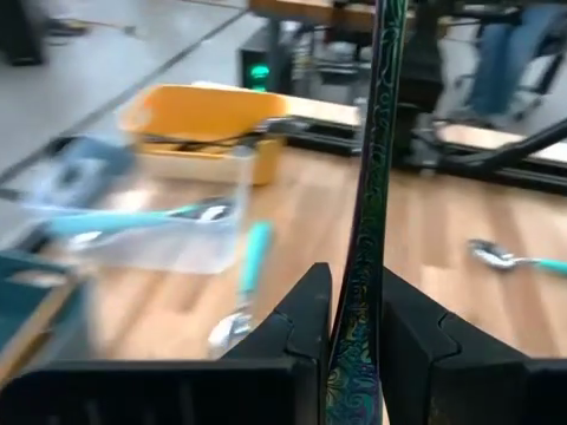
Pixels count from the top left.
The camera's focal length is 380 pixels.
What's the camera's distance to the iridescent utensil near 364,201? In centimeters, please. 8.1 cm
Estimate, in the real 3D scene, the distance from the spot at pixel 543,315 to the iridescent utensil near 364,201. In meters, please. 0.410 m
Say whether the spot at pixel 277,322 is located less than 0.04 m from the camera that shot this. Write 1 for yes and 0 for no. 0
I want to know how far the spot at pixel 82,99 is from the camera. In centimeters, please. 263.4 cm
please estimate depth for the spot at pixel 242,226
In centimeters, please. 47.7 cm
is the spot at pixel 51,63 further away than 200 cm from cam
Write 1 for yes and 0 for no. 1
